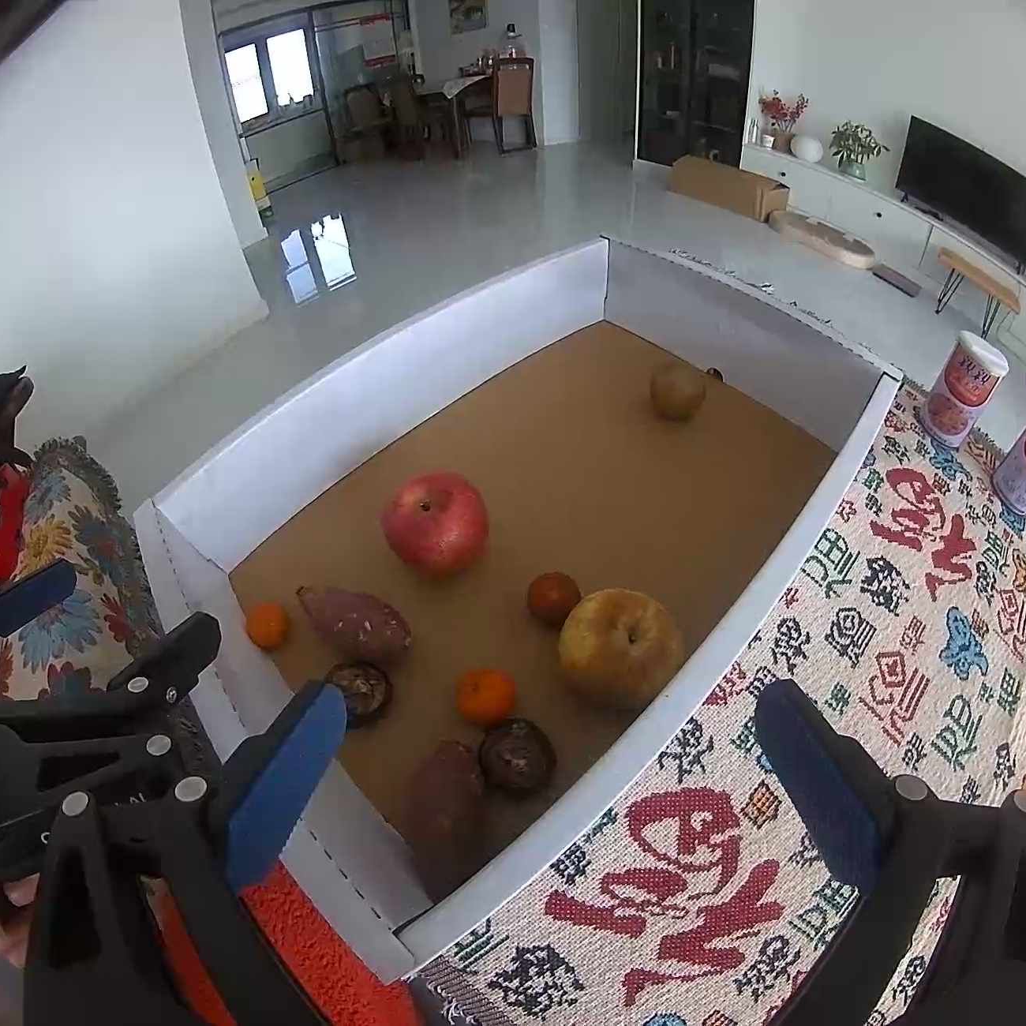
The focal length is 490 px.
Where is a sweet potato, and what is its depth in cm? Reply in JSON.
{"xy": [357, 624], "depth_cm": 24.5}
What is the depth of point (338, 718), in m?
0.101
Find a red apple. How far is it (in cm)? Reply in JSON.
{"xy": [436, 524], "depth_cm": 26.2}
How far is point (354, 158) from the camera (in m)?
3.306
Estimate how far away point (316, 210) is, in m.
2.501
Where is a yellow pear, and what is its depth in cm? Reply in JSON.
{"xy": [621, 648], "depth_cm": 22.2}
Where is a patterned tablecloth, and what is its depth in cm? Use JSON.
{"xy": [935, 672], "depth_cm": 26.5}
